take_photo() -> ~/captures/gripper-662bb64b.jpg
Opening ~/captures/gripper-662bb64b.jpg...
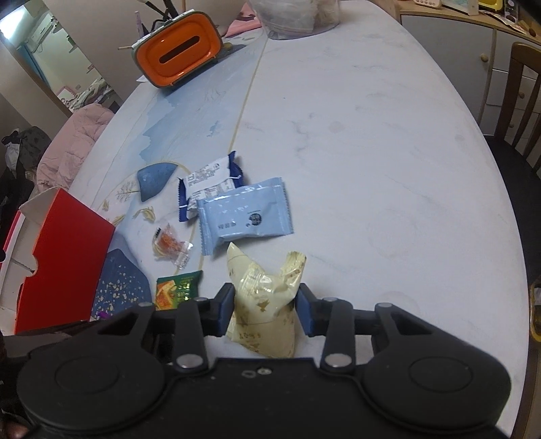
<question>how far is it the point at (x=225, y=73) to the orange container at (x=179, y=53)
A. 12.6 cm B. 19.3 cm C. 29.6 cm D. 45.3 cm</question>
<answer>A</answer>
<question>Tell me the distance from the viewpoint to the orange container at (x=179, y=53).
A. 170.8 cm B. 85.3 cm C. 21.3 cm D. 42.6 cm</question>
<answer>D</answer>
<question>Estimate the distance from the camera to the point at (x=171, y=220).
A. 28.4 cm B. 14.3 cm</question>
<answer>A</answer>
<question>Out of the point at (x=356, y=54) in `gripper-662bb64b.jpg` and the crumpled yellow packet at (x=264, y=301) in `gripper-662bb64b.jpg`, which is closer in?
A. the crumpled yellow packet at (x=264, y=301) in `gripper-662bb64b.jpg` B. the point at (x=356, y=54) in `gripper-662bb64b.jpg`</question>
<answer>A</answer>
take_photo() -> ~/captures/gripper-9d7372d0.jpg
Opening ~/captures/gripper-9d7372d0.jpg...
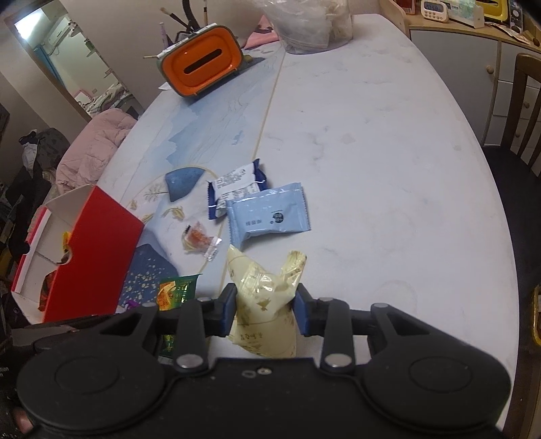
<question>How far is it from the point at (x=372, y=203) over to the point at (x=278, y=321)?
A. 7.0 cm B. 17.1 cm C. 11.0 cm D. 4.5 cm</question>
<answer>B</answer>
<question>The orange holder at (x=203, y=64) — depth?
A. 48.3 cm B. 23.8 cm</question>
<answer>A</answer>
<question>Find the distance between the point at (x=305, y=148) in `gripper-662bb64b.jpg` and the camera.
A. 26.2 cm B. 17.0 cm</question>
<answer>A</answer>
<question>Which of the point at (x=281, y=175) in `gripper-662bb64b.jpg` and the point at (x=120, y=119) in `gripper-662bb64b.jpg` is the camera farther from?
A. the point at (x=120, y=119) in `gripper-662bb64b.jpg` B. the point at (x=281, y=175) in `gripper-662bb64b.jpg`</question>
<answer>A</answer>
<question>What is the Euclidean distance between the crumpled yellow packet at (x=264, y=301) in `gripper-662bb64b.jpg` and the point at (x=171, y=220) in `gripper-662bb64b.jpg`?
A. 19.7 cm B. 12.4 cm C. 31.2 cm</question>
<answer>A</answer>
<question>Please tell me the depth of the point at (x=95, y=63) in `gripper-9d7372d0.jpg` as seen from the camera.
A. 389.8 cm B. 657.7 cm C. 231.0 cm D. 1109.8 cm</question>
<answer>C</answer>
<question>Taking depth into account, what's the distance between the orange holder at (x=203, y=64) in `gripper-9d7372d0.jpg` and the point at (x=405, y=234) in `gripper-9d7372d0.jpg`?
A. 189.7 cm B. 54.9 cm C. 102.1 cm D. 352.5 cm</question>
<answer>B</answer>
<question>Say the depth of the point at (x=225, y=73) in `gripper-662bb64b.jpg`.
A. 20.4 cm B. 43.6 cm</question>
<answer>B</answer>
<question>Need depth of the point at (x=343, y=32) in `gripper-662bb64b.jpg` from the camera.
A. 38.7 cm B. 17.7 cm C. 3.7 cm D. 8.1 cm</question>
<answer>A</answer>
